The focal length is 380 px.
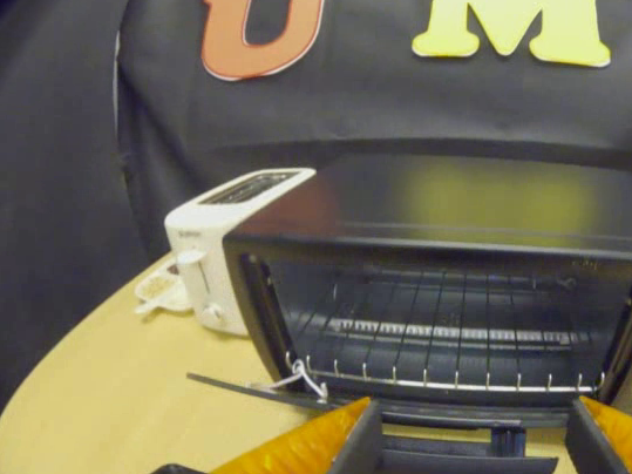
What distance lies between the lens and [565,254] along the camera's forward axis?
15.6 cm

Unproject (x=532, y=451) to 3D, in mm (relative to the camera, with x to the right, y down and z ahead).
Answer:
(149, 195, 212)

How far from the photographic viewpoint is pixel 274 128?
67.3 cm

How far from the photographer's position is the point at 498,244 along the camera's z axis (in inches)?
6.79

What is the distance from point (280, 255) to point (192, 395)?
0.248m

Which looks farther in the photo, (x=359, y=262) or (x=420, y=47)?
(x=420, y=47)

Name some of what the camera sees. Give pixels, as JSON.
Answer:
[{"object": "white toaster", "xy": [217, 244]}, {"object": "toaster oven", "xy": [478, 303]}, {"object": "wire rack", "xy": [443, 332]}, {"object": "table", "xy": [92, 421]}]

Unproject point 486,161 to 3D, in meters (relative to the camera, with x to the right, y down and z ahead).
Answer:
(0.164, -0.090, 0.342)

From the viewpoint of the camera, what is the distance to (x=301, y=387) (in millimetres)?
302

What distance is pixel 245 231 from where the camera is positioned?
0.785 ft

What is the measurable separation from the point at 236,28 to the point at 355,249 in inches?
27.70

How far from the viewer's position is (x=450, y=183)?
27.8 centimetres

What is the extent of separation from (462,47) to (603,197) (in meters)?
0.456

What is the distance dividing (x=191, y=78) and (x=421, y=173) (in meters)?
0.639

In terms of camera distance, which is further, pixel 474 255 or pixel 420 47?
pixel 420 47

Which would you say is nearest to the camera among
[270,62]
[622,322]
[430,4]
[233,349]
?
[622,322]

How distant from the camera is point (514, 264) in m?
0.169

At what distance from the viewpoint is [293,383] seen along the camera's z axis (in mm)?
301
